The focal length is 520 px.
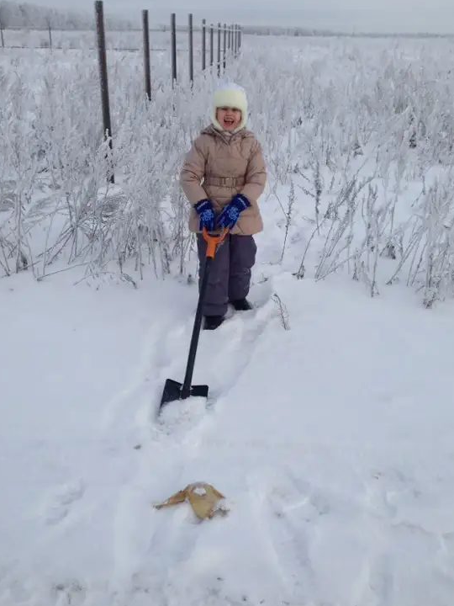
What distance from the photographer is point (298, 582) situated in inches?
55.5

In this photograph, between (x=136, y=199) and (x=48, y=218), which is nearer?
(x=136, y=199)

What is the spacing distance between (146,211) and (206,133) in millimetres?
722

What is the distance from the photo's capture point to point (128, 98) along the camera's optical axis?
657 cm

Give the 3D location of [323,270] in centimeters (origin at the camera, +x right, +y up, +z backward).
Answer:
(59, 20, -317)

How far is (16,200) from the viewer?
290 cm

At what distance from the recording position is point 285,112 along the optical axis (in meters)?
6.10

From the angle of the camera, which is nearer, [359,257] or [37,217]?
[359,257]

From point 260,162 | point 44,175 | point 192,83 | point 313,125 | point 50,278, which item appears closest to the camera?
point 260,162

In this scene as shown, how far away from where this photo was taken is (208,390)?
2226 mm

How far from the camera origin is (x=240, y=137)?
2486 millimetres

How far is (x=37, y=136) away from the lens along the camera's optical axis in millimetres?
4778

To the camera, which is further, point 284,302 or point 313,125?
point 313,125

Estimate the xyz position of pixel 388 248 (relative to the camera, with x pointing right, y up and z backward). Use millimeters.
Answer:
(1085, 365, -3482)

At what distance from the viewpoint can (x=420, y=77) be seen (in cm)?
723

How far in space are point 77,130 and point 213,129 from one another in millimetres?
2539

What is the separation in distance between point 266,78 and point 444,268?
6.21 metres

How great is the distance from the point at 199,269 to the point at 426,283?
1.27 m

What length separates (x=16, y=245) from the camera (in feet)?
10.3

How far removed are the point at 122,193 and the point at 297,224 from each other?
4.63 feet

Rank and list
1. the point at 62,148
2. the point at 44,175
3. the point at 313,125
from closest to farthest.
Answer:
the point at 62,148 < the point at 44,175 < the point at 313,125

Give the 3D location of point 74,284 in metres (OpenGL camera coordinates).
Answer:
(-0.88, 0.10, -2.98)

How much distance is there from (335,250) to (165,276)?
1.20 metres
